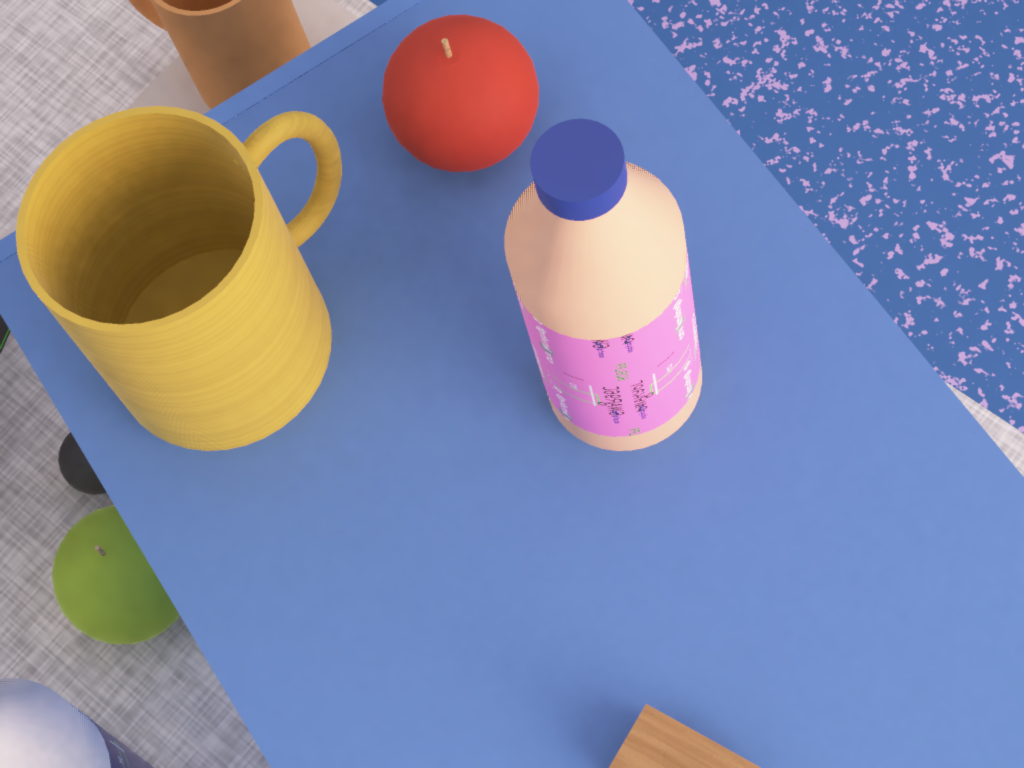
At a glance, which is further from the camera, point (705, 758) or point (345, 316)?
point (345, 316)

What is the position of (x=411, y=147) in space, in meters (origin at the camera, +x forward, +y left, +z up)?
(0.829, 0.040, 0.095)

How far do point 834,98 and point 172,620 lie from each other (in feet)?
4.107

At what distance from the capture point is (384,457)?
0.813 m

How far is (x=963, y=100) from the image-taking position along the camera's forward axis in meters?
2.124

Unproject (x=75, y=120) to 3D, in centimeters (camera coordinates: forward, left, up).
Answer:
(125.0, 26.4, 16.0)

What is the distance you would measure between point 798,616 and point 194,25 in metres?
0.545

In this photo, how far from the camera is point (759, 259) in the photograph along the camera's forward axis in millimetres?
825

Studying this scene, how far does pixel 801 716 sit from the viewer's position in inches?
29.55

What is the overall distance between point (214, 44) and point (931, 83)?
1.159m

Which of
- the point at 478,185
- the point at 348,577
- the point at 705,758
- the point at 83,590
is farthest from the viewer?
the point at 83,590

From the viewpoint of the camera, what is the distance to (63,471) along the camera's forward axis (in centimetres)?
112.6

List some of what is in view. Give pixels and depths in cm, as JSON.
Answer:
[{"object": "mug", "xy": [166, 245], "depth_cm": 84.1}]

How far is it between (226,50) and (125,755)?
411 mm

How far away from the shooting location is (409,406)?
0.820 m

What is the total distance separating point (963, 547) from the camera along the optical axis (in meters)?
0.767

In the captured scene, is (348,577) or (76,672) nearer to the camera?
(348,577)

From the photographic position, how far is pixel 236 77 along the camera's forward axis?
1.185 meters
